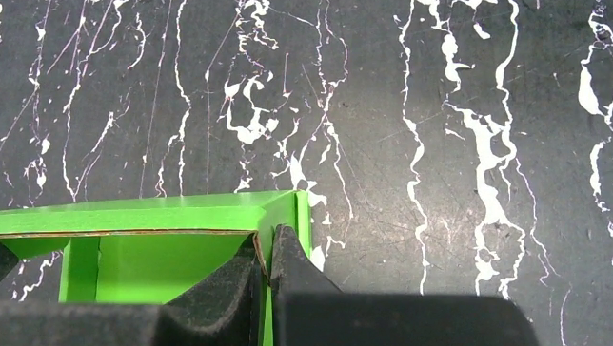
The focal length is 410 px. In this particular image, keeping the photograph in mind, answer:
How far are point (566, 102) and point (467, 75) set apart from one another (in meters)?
0.05

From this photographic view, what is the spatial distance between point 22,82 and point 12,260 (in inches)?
6.44

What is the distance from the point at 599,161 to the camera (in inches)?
8.39

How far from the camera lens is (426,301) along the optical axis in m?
0.03

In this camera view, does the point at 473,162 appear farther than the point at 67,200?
No

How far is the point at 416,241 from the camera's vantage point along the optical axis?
8.40 inches

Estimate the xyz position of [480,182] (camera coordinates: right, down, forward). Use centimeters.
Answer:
(9.0, 0.5, 21.7)

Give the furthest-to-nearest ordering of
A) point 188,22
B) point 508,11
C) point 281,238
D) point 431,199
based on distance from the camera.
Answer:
1. point 188,22
2. point 508,11
3. point 431,199
4. point 281,238

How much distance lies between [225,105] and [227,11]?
6.3 cm

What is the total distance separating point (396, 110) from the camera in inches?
9.14

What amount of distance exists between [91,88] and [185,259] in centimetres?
13.1

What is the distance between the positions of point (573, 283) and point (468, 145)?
0.273ft

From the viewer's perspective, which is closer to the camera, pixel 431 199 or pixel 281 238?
pixel 281 238

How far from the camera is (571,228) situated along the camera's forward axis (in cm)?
20.6

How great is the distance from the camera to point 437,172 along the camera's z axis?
0.726 feet

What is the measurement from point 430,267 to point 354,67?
4.67 inches

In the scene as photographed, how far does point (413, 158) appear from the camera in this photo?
22.5 cm

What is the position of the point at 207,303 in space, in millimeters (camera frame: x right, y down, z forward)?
(-19, 25, 77)

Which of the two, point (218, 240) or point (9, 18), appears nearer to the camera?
point (218, 240)

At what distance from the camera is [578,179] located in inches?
8.34

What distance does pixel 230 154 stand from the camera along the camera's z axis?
23.7 cm

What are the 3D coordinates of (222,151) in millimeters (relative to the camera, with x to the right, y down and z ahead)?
(-49, -12, 238)

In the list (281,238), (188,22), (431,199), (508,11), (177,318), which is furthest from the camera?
(188,22)
